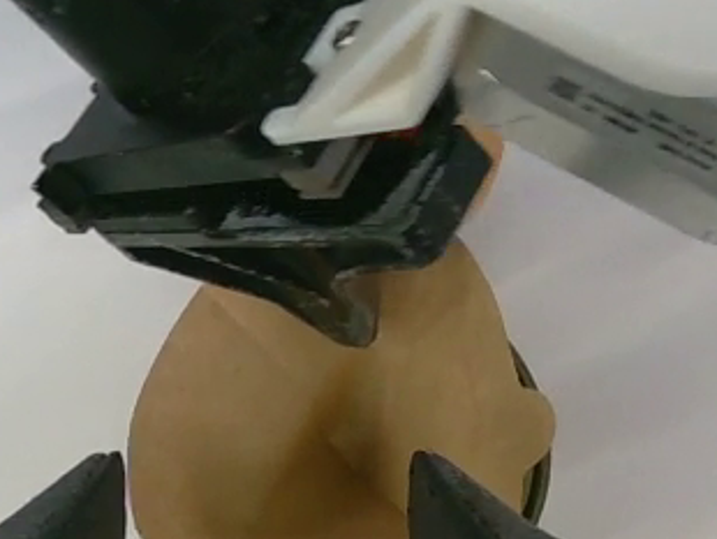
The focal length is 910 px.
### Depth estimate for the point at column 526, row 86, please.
5.2 inches.

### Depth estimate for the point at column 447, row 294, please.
9.6 inches.

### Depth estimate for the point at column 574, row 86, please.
4.9 inches.

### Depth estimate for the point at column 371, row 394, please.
10.4 inches.

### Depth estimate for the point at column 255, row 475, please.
10.0 inches.

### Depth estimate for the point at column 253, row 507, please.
9.9 inches.

